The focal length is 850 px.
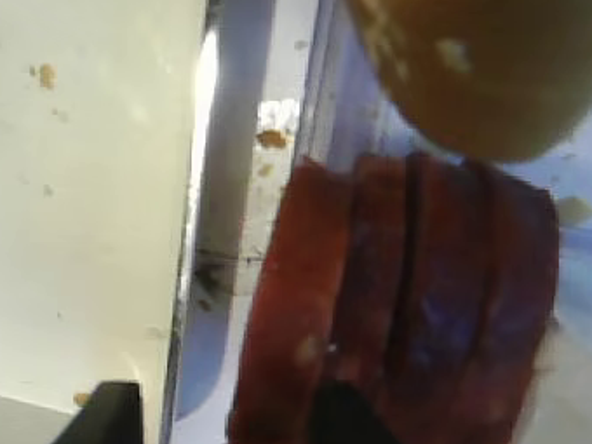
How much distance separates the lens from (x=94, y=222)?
0.205 metres

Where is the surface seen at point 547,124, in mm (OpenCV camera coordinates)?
(27, -11, 95)

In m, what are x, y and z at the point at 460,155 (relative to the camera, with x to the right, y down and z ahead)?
(0.021, -0.009, 0.114)

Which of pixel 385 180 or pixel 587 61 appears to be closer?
pixel 587 61

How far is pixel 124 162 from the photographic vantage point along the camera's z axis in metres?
0.196

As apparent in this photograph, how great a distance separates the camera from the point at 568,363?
145mm

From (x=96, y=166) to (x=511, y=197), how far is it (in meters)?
0.097

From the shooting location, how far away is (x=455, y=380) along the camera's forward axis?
0.143 meters

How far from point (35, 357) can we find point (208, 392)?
48 millimetres

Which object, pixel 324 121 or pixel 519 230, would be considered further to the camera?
pixel 324 121

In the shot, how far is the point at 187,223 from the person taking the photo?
0.177m

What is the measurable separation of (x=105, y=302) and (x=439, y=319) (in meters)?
0.104

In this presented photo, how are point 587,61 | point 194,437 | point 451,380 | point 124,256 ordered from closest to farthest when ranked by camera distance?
point 587,61
point 451,380
point 124,256
point 194,437

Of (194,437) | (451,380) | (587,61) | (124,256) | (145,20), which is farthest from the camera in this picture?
(194,437)

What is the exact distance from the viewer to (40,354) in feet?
0.739

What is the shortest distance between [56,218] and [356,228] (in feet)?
0.312

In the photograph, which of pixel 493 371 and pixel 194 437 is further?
pixel 194 437

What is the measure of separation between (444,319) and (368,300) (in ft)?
0.042

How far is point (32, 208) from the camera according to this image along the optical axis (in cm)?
20.6

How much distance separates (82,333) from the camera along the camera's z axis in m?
0.220

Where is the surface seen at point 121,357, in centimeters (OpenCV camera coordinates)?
(-4.6, 3.6, 22.1)

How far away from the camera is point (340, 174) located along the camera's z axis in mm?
148

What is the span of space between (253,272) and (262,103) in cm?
4.3
